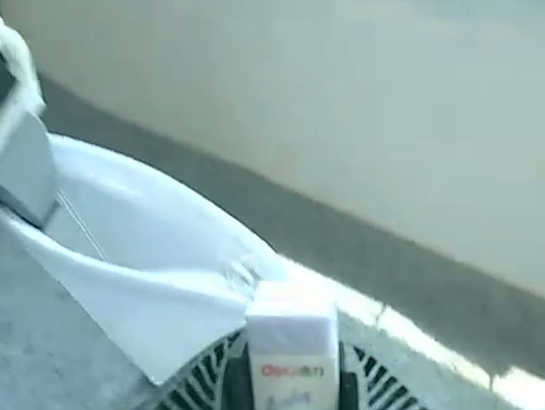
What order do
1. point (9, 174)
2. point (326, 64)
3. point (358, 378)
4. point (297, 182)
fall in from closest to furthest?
point (358, 378), point (9, 174), point (326, 64), point (297, 182)

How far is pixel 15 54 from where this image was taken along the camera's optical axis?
0.179 meters

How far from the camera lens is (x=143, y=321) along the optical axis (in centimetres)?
23.4

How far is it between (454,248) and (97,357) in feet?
1.061

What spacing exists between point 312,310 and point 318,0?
427 mm

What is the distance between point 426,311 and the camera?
17.98 inches

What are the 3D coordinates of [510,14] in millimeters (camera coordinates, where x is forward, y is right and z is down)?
(404, 172, -138)

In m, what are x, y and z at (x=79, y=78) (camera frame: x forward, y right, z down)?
(0.717, -0.229, -0.150)

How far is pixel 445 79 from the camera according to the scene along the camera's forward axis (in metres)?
0.456

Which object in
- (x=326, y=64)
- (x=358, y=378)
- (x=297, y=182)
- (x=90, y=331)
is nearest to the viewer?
(x=358, y=378)

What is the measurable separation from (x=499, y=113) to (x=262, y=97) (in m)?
0.233

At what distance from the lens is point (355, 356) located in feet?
0.380

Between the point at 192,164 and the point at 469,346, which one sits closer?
the point at 469,346

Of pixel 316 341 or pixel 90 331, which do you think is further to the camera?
pixel 90 331

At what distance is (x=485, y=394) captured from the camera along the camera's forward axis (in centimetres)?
38.7

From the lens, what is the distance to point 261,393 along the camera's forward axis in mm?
115

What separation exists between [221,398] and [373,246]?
439mm

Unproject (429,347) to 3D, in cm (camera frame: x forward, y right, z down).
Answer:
(42.2, 12.1, 11.0)

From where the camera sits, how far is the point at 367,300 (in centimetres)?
46.3

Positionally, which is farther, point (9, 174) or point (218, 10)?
point (218, 10)

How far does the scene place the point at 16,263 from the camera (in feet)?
1.546

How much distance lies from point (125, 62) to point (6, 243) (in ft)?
0.854

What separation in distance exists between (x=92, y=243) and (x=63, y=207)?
0.018 m
